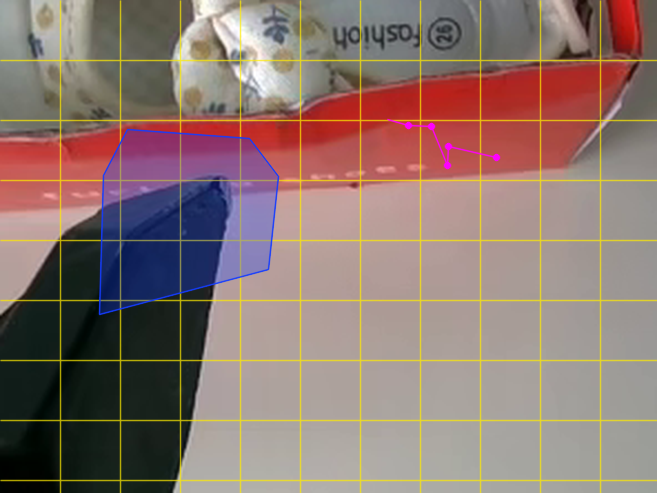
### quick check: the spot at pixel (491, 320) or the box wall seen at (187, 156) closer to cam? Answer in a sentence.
Comparing the spot at pixel (491, 320) and the box wall seen at (187, 156), the smaller distance from the camera belongs to the box wall seen at (187, 156).

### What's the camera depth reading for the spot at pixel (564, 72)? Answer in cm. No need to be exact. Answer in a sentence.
The camera depth at the spot at pixel (564, 72) is 17 cm.

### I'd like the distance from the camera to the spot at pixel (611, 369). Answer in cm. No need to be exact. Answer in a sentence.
The spot at pixel (611, 369) lies at roughly 23 cm from the camera.

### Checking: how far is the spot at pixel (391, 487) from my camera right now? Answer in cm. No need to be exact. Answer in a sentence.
The spot at pixel (391, 487) is at a depth of 23 cm.

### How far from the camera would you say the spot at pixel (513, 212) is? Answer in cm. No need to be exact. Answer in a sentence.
The z-distance from the camera to the spot at pixel (513, 212) is 24 cm.

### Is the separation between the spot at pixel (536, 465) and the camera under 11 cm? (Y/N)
N

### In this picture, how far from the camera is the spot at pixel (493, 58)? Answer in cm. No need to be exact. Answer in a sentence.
The estimated depth of the spot at pixel (493, 58) from the camera is 23 cm.

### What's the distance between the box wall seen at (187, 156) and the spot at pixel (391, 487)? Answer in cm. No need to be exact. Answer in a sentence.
A straight line from the box wall seen at (187, 156) to the spot at pixel (391, 487) would be 10 cm long.

